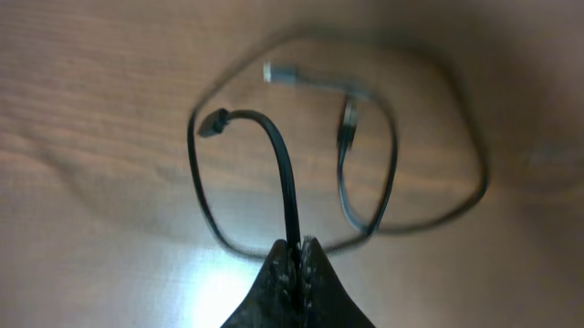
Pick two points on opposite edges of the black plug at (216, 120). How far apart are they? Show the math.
True span ≈ 3.0 cm
Opposite edges: (202, 136), (227, 110)
Apparent span = √((227 − 202)² + (136 − 110)²) = 36 px
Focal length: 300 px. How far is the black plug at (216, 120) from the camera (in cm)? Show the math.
Depth = focal length × true span / apparent span = 300 × 3.0 / 36 = 25.0 cm
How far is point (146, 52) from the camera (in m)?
0.249
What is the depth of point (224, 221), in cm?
25.0
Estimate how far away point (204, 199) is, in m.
0.249
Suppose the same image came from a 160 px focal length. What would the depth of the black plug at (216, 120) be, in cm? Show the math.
Depth = focal length × true span / apparent span = 160 × 3.0 / 36 = 13.3 cm
